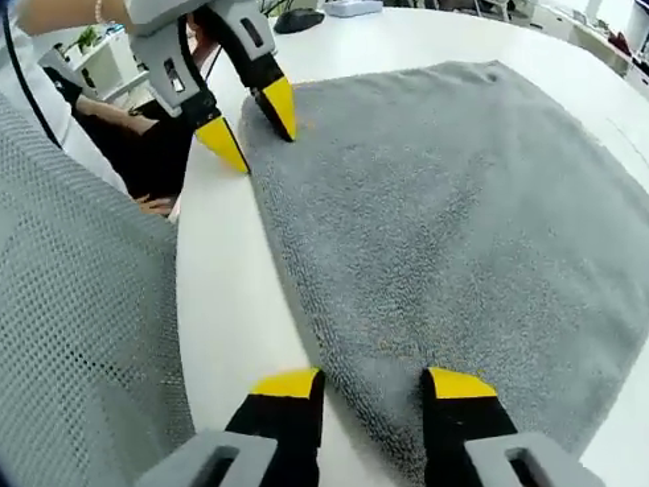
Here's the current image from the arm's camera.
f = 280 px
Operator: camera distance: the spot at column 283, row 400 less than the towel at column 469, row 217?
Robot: Yes
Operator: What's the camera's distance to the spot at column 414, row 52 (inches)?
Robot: Roughly 11.6 inches
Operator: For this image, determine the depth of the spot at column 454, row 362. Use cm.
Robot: Roughly 11.6 centimeters
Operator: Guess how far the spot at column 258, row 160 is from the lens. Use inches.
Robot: Roughly 7.8 inches
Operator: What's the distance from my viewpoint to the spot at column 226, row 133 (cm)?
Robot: Roughly 17.2 centimeters
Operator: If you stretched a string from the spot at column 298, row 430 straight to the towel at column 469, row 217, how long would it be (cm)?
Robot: Roughly 15.0 centimeters
